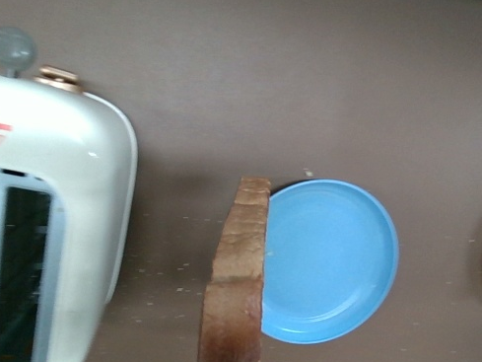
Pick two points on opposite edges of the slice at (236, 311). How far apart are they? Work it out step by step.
Physical span ≈ 2.0 cm
Endpoints: (202, 310), (261, 313)
Span in the image = √((261 − 202)² + (313 − 310)²) = 59 px
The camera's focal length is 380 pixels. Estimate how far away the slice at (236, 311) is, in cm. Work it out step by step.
Depth = focal length × physical span / span in the image = 380 × 2.0 / 59 = 12.9 cm
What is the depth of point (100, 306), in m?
0.286
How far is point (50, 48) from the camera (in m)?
0.342
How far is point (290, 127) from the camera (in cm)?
41.0
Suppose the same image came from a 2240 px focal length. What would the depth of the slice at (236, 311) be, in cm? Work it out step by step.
Depth = focal length × physical span / span in the image = 2240 × 2.0 / 59 = 75.9 cm
